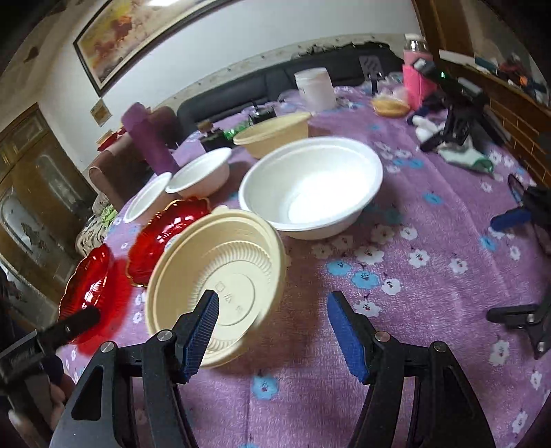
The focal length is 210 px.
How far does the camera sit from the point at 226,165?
32.6 centimetres

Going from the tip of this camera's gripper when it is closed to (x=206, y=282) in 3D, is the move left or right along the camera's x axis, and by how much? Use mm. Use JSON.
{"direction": "left", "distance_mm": 69}

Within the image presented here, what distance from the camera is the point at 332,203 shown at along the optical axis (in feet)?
0.789

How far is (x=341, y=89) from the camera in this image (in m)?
0.511

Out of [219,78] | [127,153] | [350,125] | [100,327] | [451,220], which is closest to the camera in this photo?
[451,220]

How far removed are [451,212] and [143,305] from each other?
0.399 metres

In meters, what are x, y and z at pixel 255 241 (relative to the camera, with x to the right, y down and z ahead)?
(-0.015, 0.003, 0.192)

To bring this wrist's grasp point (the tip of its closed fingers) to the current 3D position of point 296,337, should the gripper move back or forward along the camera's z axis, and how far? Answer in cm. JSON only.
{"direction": "forward", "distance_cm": 3.0}

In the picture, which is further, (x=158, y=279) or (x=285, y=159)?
(x=285, y=159)

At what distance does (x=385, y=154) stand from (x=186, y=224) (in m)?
0.321

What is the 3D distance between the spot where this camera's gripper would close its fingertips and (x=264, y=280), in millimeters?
52

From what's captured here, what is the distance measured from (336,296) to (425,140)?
0.298 metres

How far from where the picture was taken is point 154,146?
420 millimetres

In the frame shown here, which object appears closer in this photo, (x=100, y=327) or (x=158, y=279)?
(x=158, y=279)

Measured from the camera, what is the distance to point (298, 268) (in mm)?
203

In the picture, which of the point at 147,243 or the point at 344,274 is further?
the point at 147,243

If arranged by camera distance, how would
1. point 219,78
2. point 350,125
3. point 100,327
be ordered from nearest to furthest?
point 100,327, point 350,125, point 219,78

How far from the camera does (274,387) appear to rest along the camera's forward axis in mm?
136

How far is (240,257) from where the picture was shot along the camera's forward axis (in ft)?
0.673

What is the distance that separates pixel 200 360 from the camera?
7.9 centimetres

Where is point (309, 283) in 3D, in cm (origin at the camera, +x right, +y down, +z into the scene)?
(3.4, 4.1, 18.9)

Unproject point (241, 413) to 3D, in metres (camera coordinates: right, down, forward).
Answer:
(-0.025, 0.142, 0.126)

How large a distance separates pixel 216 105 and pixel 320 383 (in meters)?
1.726

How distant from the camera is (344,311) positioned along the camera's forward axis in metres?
0.093

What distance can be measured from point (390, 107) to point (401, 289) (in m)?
0.385

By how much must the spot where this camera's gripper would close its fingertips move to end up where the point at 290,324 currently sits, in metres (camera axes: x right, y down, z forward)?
(0.014, 0.037, 0.040)

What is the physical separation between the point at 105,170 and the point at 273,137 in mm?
1338
